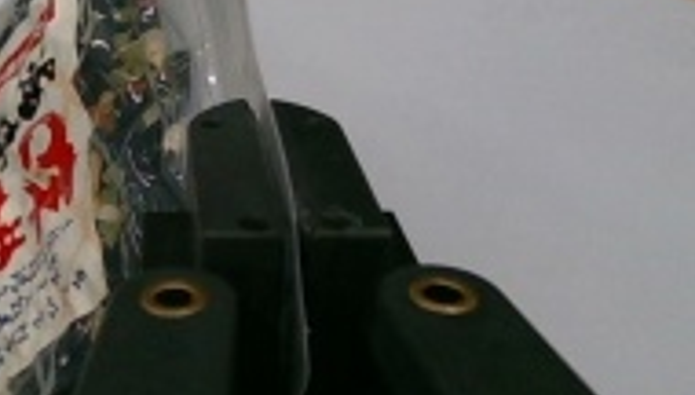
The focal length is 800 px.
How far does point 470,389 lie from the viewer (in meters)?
0.063

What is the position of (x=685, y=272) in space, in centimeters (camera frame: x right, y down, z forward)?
(11.6, 2.5, 31.2)

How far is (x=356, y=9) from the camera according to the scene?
1.320ft

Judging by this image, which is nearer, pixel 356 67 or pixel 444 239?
pixel 444 239

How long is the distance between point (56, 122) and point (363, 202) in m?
0.090

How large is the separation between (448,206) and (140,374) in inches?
10.65

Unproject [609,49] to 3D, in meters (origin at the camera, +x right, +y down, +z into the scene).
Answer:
(0.116, -0.069, 0.386)

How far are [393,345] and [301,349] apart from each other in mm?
13

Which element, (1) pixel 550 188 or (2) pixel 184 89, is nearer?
(2) pixel 184 89

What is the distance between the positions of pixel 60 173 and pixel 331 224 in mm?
83

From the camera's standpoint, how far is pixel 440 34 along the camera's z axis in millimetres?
391

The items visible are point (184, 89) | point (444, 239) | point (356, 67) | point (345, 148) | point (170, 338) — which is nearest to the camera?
point (170, 338)

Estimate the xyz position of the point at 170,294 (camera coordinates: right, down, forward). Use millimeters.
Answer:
(-16, 9, 71)

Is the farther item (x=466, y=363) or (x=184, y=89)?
(x=184, y=89)

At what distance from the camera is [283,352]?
0.267 feet

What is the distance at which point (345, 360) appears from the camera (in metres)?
0.083

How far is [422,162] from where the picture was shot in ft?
1.111

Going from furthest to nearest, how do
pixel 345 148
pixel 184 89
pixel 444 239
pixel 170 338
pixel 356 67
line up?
pixel 356 67
pixel 444 239
pixel 184 89
pixel 345 148
pixel 170 338

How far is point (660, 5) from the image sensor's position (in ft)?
1.335

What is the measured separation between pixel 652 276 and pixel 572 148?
6.2 centimetres

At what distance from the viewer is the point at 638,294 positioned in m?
0.305

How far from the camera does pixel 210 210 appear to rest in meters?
0.081
